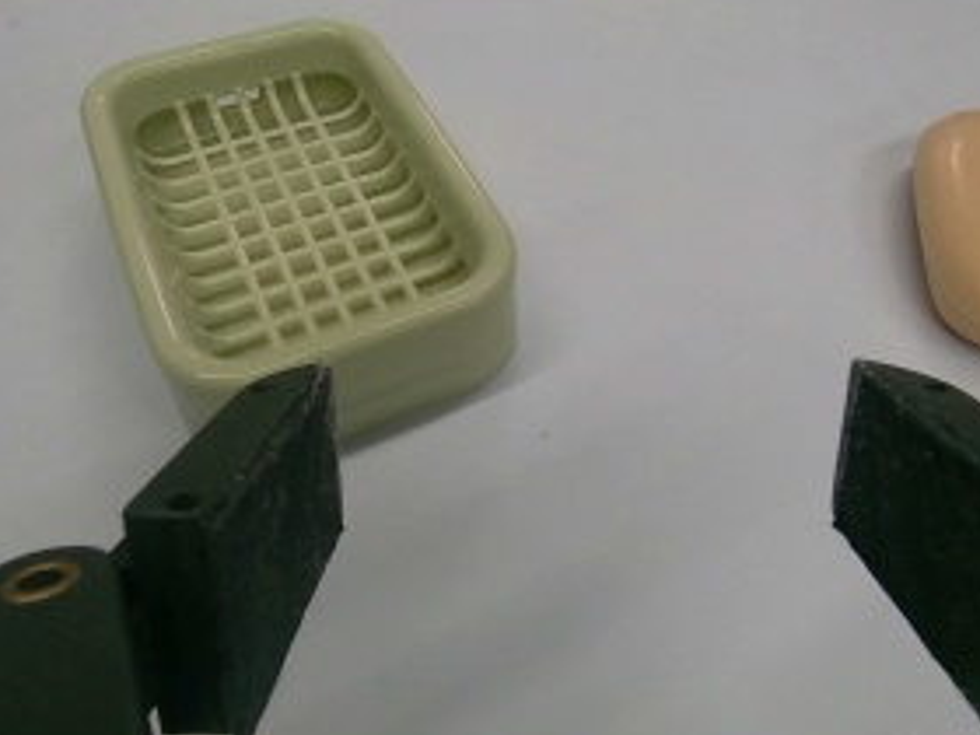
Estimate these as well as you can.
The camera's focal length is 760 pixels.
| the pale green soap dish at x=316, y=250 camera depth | 18.9 cm |
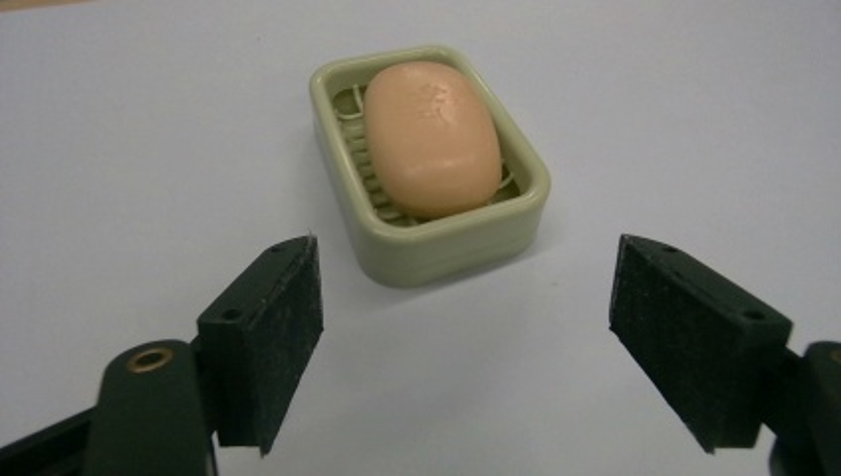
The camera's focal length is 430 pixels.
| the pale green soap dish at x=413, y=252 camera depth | 16.1 cm |
